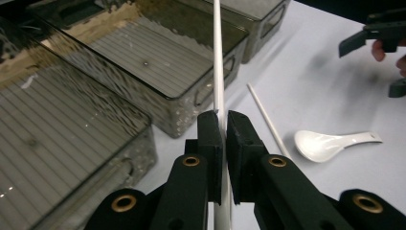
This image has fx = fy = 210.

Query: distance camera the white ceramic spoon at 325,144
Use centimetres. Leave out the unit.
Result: 25.6
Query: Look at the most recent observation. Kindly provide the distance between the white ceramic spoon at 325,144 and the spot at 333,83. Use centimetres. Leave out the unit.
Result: 13.2
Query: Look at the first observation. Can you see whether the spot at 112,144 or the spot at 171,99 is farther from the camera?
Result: spot at 112,144
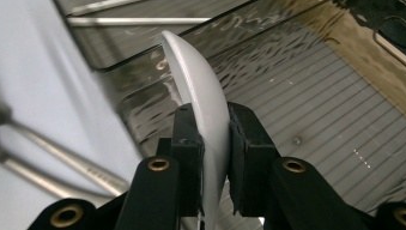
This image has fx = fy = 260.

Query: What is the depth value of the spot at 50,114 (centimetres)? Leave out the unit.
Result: 23.7
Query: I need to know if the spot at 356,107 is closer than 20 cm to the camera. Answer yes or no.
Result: No.
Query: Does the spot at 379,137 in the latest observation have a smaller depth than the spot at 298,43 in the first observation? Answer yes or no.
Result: Yes.
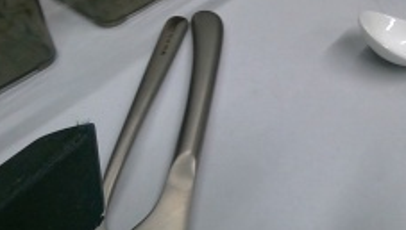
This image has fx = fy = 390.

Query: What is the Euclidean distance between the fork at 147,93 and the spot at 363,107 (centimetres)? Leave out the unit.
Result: 10.7
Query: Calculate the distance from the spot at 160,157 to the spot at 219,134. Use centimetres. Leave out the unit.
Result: 2.8
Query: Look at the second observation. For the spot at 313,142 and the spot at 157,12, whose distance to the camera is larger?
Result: spot at 157,12
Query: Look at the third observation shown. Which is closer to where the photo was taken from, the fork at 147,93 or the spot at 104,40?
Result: fork at 147,93
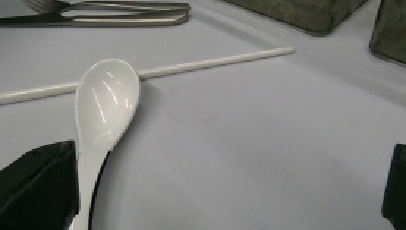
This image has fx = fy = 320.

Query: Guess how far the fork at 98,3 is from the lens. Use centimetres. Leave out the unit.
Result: 31.1
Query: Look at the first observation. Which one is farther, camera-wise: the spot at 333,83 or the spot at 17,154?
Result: spot at 333,83
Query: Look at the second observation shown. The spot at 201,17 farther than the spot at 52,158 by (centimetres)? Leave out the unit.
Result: 8.4
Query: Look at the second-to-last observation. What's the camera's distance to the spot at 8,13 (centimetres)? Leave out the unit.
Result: 17.9
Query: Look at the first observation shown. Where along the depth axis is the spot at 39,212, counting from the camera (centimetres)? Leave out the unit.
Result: 20.0
